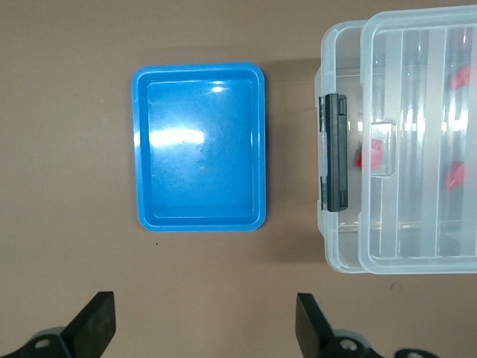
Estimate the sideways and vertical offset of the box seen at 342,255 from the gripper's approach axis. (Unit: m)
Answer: Shift 0.204 m right and 0.069 m down.
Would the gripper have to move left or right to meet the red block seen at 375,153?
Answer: That's right.
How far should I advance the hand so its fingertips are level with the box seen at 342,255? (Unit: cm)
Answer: The box seen at 342,255 is 34.2 cm ahead.
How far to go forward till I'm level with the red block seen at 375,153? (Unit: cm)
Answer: 31.0 cm in the pointing direction.
